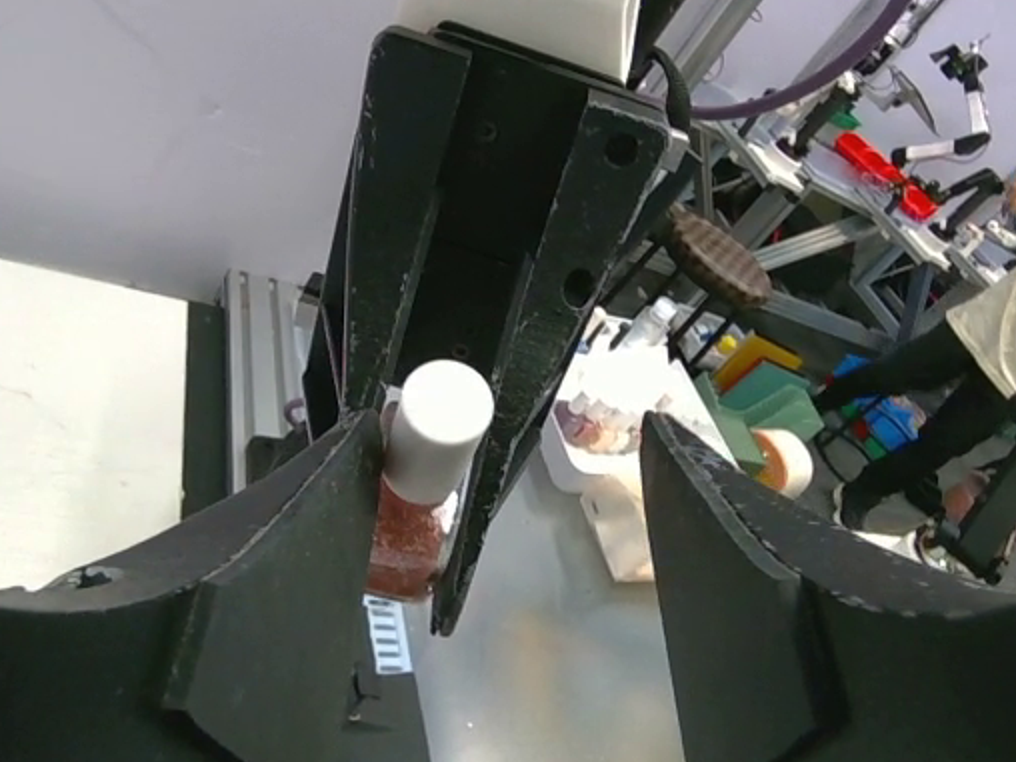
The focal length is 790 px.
1. narrower than 2.8 cm, the white cylindrical cap at pixel (445, 411)?
A) Yes
B) No
A)
2. Let me know the depth of the white cylindrical cap at pixel (445, 411).
A) 5.5 cm
B) 13.6 cm
C) 8.6 cm
B)
